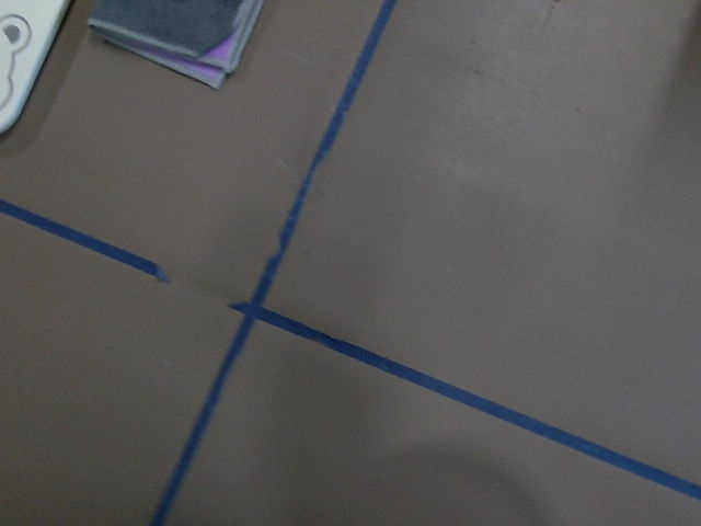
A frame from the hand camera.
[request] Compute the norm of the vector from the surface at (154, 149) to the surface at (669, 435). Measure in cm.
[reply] 46.1 cm
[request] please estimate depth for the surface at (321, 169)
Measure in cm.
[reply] 40.7 cm
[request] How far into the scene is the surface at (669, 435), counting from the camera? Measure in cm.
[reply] 38.2 cm
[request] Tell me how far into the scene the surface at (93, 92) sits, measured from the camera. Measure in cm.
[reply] 42.0 cm
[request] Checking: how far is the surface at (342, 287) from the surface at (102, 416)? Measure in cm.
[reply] 21.6 cm
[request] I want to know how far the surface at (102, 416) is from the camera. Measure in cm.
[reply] 40.1 cm
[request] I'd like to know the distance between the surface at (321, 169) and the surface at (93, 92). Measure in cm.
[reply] 20.2 cm
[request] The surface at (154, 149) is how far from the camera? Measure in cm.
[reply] 41.4 cm
